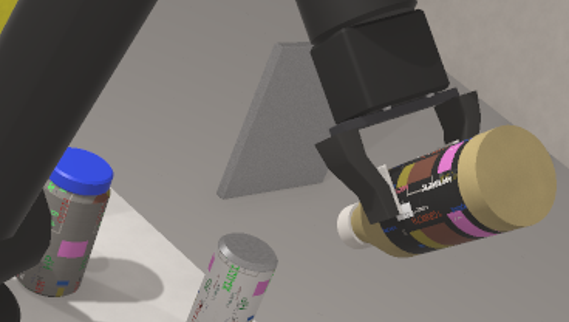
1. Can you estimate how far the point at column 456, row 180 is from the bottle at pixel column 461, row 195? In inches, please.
0.3 inches
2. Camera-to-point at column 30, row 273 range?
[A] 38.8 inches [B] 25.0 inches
[A]
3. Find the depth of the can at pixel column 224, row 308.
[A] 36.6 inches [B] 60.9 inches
[A]
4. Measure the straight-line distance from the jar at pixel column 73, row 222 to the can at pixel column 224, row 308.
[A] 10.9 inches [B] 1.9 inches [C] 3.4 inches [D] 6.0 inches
[D]
